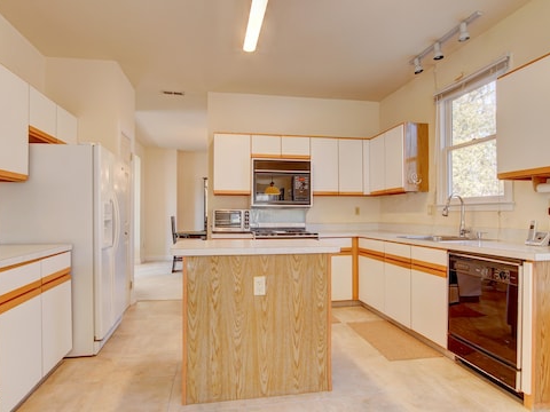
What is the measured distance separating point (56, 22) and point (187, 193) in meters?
5.89

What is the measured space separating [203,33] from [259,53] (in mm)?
625

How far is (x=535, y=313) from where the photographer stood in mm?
2034

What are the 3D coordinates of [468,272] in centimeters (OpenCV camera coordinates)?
(139, 48, 249)

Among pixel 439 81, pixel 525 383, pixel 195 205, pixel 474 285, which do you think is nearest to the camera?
pixel 525 383

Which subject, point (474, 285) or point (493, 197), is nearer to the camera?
point (474, 285)

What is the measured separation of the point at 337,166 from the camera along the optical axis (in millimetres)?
4440

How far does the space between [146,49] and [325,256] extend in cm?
275

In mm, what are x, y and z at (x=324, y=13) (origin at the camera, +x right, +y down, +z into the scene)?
(404, -1571, 2784)

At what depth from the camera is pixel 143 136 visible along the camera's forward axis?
23.2 ft

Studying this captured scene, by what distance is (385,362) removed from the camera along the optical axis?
2.69 m

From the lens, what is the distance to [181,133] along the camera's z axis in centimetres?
680

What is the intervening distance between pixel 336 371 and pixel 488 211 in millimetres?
1909

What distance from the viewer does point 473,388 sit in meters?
2.30

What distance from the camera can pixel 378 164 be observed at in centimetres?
435

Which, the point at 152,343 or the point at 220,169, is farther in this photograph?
the point at 220,169

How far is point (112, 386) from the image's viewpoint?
7.51 ft

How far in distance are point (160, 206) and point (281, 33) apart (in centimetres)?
606

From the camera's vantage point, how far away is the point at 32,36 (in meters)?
3.10

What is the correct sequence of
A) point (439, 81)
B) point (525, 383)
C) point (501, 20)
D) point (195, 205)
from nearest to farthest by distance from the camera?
point (525, 383)
point (501, 20)
point (439, 81)
point (195, 205)

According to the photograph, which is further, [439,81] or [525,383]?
[439,81]

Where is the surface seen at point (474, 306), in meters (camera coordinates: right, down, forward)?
(1.41, 0.71, 2.44)

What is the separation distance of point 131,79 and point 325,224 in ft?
10.2
